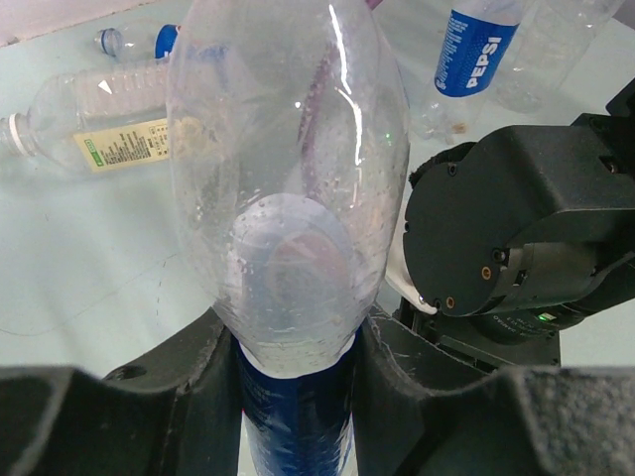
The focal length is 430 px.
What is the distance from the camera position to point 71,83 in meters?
0.386

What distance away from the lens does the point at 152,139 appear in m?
0.397

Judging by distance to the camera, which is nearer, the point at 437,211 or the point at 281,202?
the point at 281,202

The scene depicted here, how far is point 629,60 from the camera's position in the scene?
0.590 metres

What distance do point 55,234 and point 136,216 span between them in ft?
0.240

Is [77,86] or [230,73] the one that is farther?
[77,86]

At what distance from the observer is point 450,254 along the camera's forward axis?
15.1 cm

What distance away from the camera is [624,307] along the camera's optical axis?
1.267 feet

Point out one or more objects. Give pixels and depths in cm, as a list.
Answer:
- open bottle (286, 178): 7.6 cm

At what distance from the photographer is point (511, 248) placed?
0.131 metres

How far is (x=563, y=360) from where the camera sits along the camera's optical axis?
1.163ft

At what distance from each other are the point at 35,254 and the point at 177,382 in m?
0.382

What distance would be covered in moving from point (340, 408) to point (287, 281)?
4.7cm

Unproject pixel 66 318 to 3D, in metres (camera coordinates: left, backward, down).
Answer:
(0.206, -0.343, 0.066)

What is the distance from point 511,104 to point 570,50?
0.079 metres

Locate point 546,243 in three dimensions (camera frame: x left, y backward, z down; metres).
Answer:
(-0.071, -0.133, 0.002)

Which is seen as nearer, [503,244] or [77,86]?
[503,244]

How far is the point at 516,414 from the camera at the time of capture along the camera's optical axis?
0.113ft
